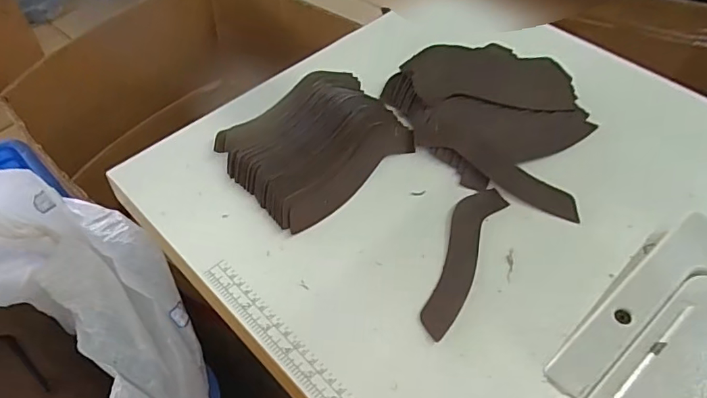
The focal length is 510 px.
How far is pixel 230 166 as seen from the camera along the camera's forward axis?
0.481 meters

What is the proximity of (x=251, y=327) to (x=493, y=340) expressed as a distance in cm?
18.9

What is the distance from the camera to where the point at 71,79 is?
839mm

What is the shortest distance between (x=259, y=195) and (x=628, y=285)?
12.38 inches

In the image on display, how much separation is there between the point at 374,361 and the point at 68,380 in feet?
1.124

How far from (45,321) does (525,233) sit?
502mm

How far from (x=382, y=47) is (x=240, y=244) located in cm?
30.6

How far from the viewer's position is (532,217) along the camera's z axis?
0.477 metres

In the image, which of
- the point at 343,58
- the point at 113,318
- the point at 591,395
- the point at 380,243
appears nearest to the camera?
the point at 591,395

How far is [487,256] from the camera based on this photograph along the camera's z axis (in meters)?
0.448

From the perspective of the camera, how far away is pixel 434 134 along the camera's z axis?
1.697 ft

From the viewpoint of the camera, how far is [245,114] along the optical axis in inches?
20.81

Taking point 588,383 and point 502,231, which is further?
point 502,231

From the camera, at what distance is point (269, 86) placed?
55.7 centimetres

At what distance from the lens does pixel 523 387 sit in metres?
0.378

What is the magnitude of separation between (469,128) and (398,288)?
185mm

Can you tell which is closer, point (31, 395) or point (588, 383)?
point (588, 383)

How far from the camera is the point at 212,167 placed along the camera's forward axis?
19.22 inches

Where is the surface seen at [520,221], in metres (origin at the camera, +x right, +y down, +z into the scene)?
(0.146, 0.022, 0.473)

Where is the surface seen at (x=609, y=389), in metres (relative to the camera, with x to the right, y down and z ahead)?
(0.178, 0.135, 0.373)

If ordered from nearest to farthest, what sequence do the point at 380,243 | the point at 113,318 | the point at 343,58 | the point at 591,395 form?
1. the point at 591,395
2. the point at 380,243
3. the point at 113,318
4. the point at 343,58

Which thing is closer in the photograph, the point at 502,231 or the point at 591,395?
the point at 591,395

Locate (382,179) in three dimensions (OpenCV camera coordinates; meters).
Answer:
(0.025, -0.018, 0.494)
